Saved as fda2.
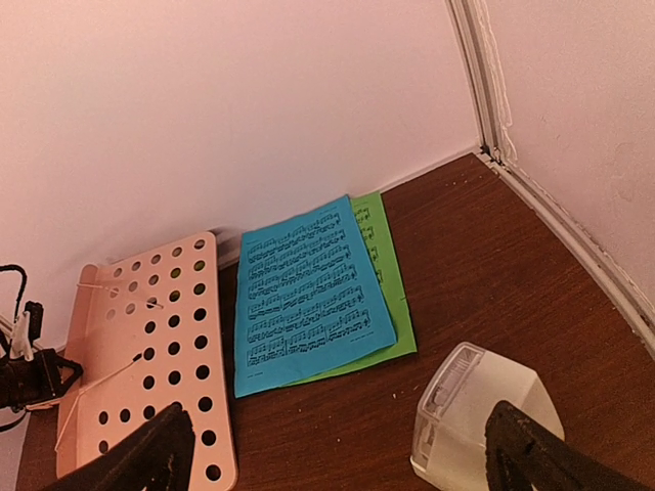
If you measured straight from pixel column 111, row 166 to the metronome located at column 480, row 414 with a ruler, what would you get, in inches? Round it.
23 inches

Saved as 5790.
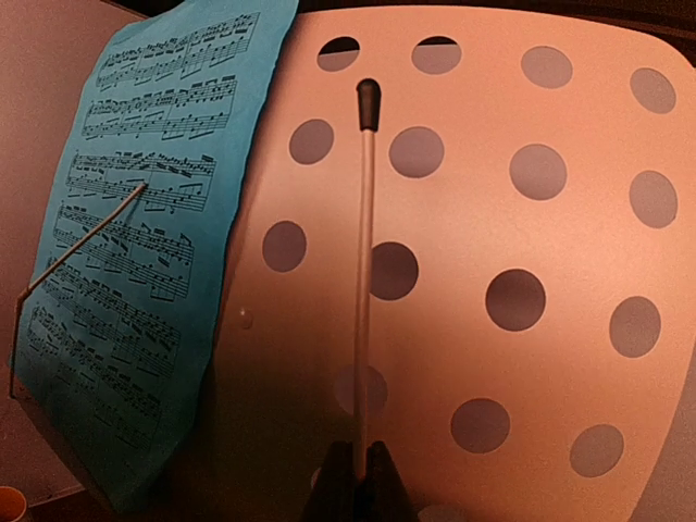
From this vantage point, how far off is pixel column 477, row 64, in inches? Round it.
5 inches

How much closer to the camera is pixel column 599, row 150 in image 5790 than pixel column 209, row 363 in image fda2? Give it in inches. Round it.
12 inches

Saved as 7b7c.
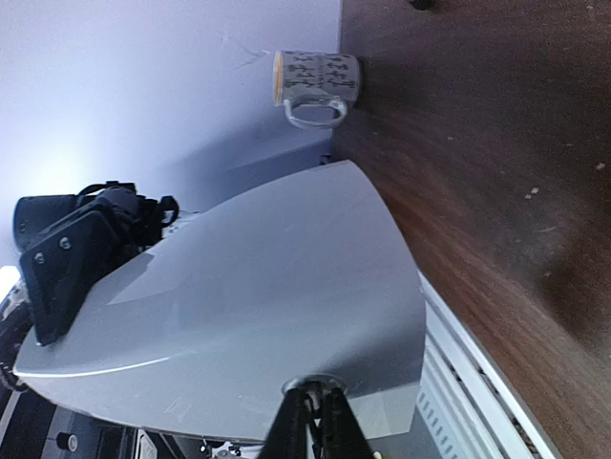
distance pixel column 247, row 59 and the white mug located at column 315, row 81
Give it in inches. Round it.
9 inches

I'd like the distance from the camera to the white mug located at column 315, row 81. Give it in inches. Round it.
16 inches

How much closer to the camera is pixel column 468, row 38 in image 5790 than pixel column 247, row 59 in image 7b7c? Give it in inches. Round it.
17 inches

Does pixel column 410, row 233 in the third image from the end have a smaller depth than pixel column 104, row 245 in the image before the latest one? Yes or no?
No

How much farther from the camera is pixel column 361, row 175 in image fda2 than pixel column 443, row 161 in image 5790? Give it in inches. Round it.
17 inches

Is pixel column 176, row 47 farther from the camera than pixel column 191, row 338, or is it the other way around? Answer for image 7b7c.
Pixel column 176, row 47

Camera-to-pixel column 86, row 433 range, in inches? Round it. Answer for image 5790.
6 inches

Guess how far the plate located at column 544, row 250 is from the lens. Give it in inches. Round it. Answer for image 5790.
4 inches

